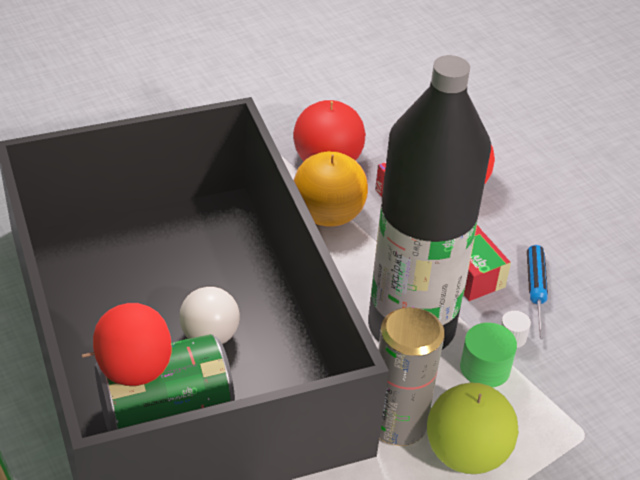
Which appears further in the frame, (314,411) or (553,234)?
(553,234)

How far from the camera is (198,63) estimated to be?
58.16 inches

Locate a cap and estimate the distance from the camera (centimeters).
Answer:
(517, 325), 116.2 centimeters

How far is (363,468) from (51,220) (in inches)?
16.95

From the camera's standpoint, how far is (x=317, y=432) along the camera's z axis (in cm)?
101.5

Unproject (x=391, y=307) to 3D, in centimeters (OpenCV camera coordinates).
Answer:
(6.7, 6.3, 112.3)

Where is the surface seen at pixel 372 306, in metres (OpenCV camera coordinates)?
(0.050, 0.064, 1.157)

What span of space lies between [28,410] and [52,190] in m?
0.245

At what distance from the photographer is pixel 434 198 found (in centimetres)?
101.5

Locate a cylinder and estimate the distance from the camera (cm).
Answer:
(488, 354), 111.5 cm

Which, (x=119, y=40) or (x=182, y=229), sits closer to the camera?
(x=182, y=229)

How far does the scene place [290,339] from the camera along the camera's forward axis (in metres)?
1.162

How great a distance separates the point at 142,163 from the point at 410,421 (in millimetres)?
400

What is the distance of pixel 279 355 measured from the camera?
3.764ft

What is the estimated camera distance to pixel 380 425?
104.0cm

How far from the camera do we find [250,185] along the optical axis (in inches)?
50.73

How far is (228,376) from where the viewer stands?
1045 millimetres

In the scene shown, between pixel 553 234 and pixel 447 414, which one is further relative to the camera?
pixel 553 234

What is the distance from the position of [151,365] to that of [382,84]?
1.977 feet
